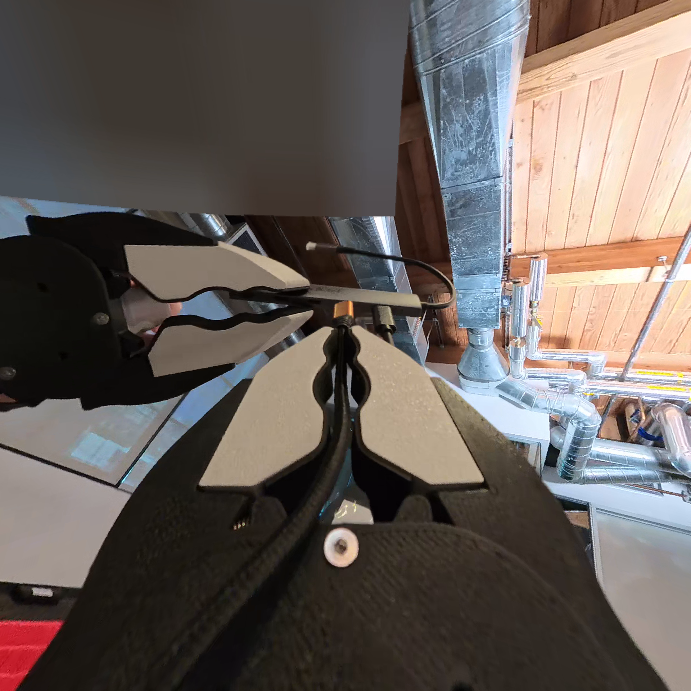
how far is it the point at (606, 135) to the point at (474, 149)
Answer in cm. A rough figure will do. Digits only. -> 94
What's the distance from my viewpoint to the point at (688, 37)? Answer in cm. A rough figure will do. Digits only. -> 118
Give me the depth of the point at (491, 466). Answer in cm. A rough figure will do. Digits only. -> 7
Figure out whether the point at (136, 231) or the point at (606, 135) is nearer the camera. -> point at (136, 231)
